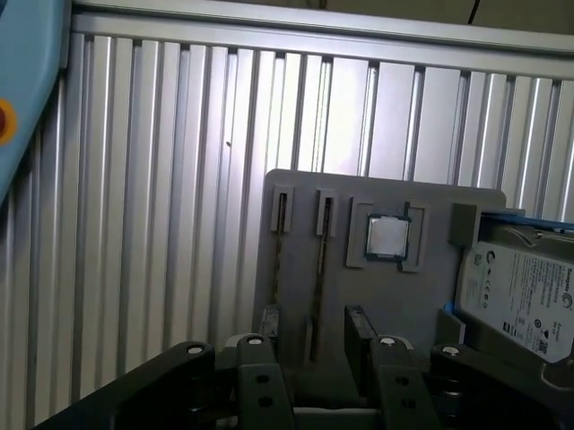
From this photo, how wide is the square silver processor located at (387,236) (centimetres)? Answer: It measures about 3.3 centimetres.
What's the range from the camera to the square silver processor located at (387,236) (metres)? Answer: The square silver processor located at (387,236) sits about 0.290 metres away.
